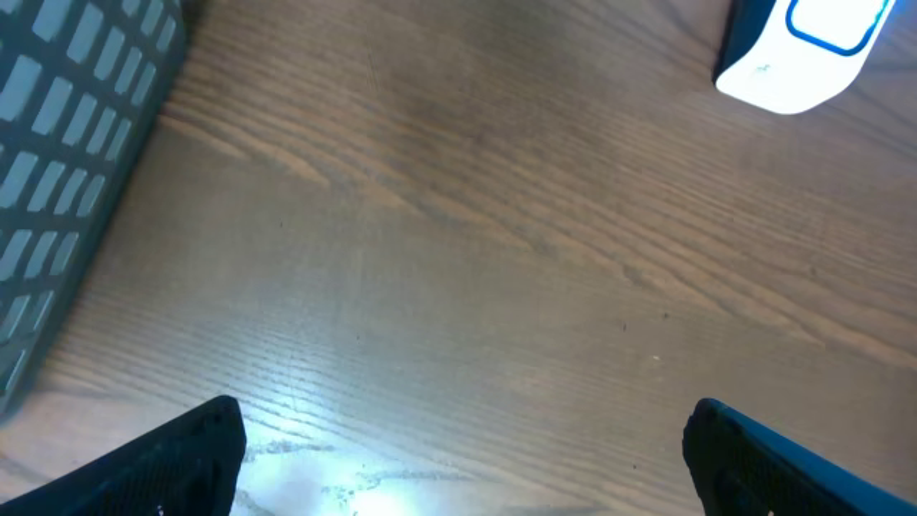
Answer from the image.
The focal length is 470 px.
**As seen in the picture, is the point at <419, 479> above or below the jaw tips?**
Below.

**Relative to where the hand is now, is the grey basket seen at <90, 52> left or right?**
Left.

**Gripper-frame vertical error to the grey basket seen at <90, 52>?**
6.4 cm up.

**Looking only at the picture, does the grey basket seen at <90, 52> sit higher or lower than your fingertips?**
Higher.

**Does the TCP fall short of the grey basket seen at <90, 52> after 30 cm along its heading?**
No.

